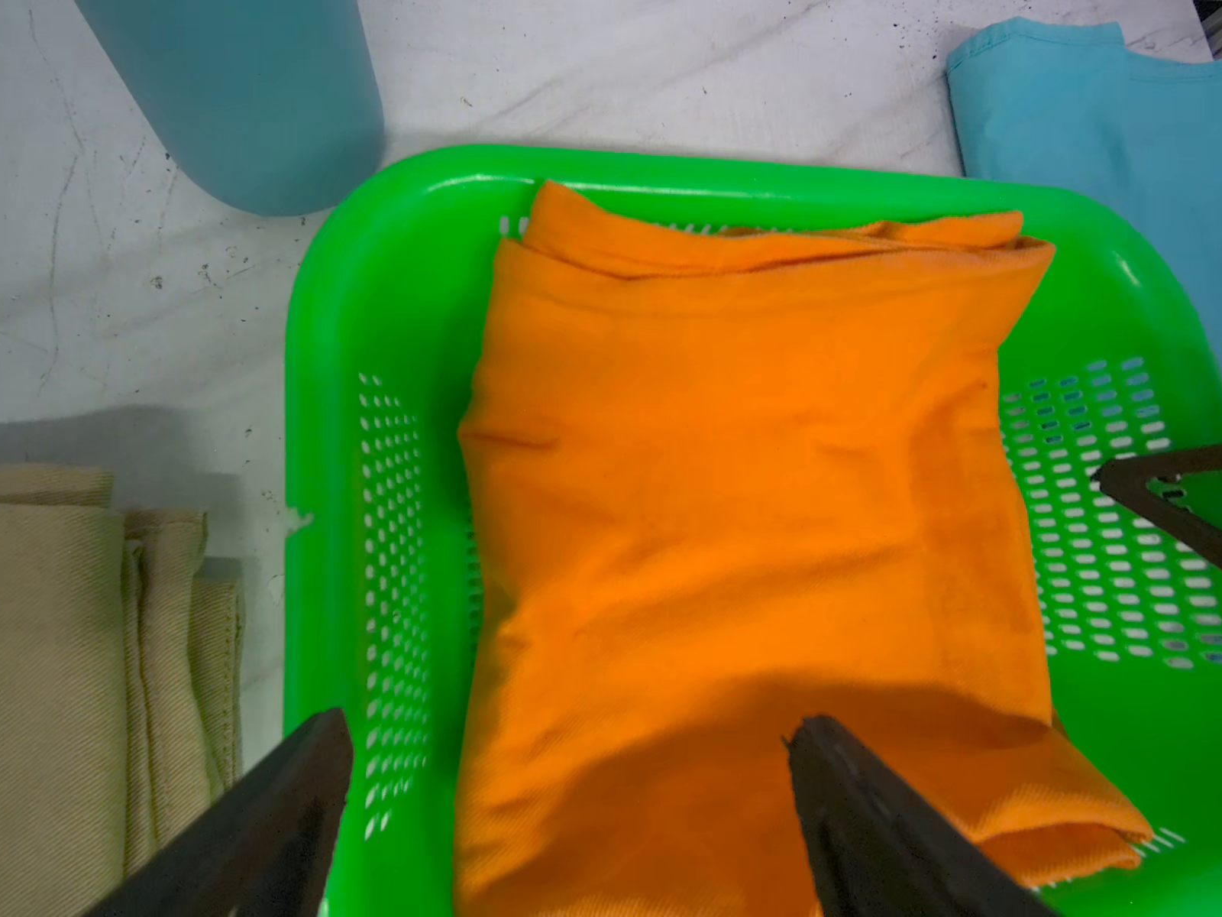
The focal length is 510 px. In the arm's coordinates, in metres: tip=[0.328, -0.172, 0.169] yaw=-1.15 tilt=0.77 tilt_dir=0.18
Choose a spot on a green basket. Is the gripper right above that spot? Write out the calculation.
Green basket: pixel (1183, 673)
Going straight down, the gripper lands at: (527, 680)
Gap right in the picture ≈ 0.280 m
Gap up in the picture ≈ -0.005 m
Picture right, in the arm's axes = (cos(yaw), sin(yaw)) = (cos(-1.15), sin(-1.15)) = (0.408, -0.913)
Picture up, in the arm's axes = (-sin(yaw), cos(yaw)) = (0.913, 0.408)
Move = gap right * picture right + gap up * picture up = 0.280 * (0.408, -0.913) + (-0.005) * (0.913, 0.408) = (0.110, -0.258) m
New position = tip + move = (0.328, -0.172) + (0.110, -0.258) = (0.438, -0.430) m
Distance to move = sqrt(0.110^2 + (-0.258)^2) = 0.280 m
Lined up (within 0.02 m)? 0.280 >= 0.02, so no
